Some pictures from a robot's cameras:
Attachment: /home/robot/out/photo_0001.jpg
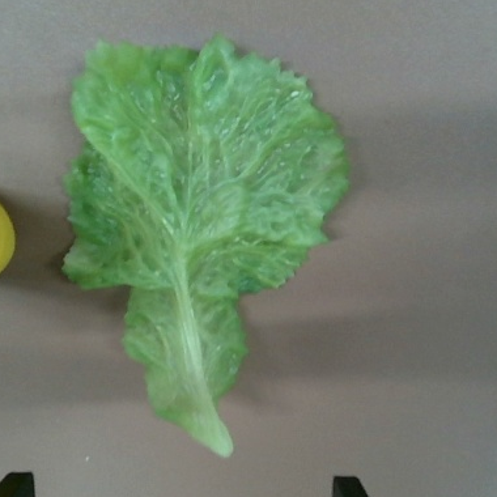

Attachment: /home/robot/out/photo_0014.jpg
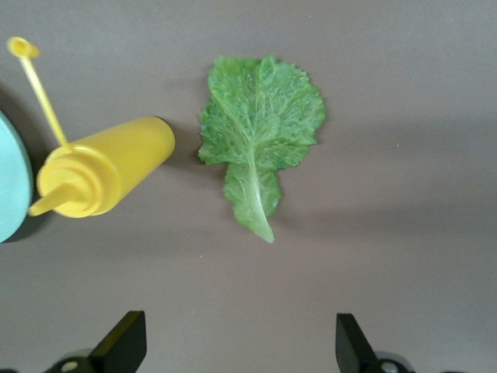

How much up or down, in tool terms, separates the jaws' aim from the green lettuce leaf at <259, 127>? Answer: Up: 11.3 cm.
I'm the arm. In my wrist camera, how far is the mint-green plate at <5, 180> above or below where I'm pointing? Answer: Up: 6.2 cm.
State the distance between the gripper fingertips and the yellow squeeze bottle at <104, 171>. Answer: About 12.1 cm.
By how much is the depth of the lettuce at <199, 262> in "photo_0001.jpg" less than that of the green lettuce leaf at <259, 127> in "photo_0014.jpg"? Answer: 8.2 cm.
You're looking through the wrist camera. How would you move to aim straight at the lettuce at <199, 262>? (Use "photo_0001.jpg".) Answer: Right: 0.2 cm, up: 7.0 cm.
